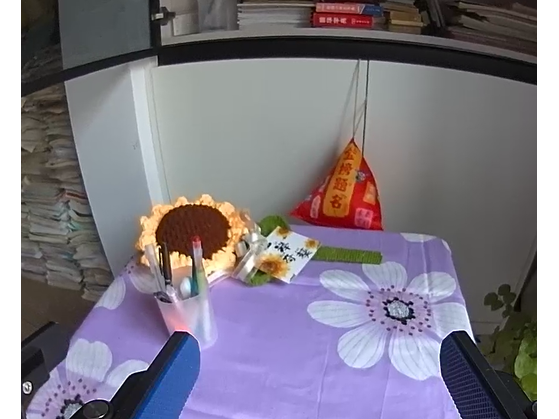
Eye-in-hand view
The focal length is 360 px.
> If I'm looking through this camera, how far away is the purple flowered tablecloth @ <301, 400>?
Its depth is about 38.2 cm.
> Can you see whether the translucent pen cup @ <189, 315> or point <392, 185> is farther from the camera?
I think point <392, 185>.
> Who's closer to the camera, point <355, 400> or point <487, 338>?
The closer one is point <355, 400>.
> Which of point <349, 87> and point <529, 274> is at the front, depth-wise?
It looks like point <349, 87> is nearer.
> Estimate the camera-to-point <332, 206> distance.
About 75.1 cm.
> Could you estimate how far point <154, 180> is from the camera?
I'd say 93.7 cm.
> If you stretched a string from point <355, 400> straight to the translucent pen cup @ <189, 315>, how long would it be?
Best guess: 22.3 cm.
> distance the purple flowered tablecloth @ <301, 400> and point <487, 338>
About 92.5 cm, straight-line.
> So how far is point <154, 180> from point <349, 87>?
The distance is about 54.9 cm.
